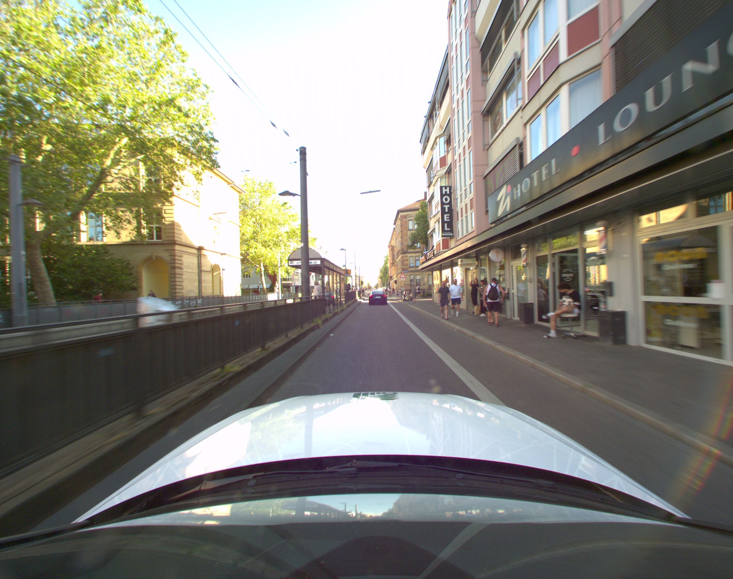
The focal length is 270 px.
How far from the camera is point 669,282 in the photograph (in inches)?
232

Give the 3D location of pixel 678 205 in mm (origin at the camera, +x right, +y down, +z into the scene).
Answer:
(6559, -1730, 5860)

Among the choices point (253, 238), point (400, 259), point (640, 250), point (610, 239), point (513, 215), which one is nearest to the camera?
point (640, 250)

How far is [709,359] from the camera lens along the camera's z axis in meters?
4.56

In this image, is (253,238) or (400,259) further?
(400,259)

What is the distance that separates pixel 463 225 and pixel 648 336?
9.82 m

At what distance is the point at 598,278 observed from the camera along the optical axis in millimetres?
6840

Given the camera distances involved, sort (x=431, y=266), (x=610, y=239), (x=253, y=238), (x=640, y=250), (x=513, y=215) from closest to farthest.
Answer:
(x=640, y=250), (x=610, y=239), (x=513, y=215), (x=431, y=266), (x=253, y=238)

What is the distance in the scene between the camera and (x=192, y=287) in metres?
28.4

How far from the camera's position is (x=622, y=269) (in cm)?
609

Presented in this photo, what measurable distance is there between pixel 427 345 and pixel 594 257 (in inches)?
188

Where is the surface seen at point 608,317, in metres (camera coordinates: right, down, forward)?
(5.26, 0.65, 6.08)

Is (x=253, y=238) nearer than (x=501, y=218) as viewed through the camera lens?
No

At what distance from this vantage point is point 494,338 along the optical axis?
7710 mm

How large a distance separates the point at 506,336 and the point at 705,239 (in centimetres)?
455

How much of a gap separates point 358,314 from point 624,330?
517 inches

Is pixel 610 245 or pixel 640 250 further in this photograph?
pixel 610 245

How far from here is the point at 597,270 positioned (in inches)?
272

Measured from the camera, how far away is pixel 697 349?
18.2ft

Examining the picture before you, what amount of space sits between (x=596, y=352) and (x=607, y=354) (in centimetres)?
21

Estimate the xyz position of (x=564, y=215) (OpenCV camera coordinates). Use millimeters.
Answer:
(4577, -1706, 6525)

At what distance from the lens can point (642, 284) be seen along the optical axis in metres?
5.73

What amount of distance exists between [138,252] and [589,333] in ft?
110
